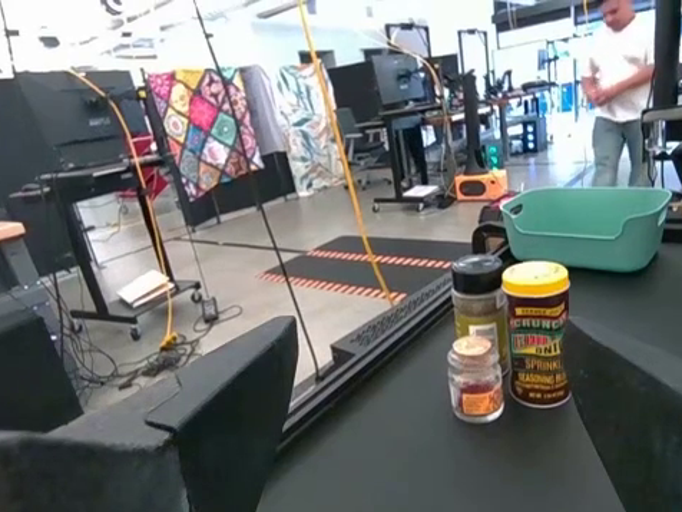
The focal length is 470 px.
Suppose I mirror this picture across its vertical axis. Would the tiny cork-topped jar at [473, 379] then appear on the right or left? Answer in JSON.
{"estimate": "left"}

To keep the tiny cork-topped jar at [473, 379] in the shot while discarding one half, left or right, which half goes? Answer in JSON.
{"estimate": "left"}

Which way should the camera pan to bring the dark-lidded jar at [479, 311] to the middle of the frame: right or left? Answer in JSON.
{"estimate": "right"}

